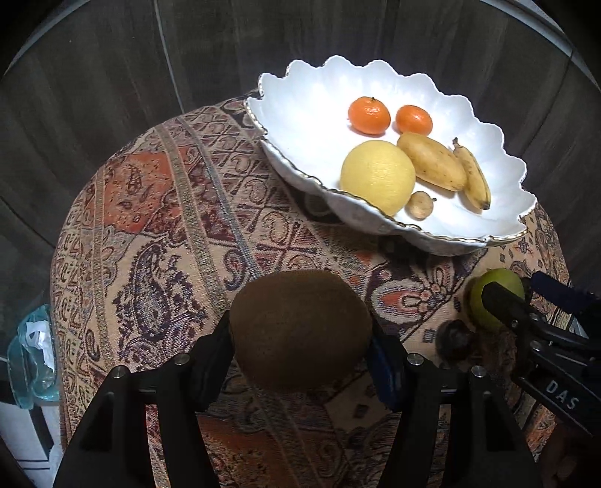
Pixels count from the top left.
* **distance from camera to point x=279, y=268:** 16 cm
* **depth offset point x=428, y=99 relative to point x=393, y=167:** 9 cm
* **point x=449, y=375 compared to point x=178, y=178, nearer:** point x=449, y=375
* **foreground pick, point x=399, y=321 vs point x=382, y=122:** point x=399, y=321
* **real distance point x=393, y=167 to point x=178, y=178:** 19 cm
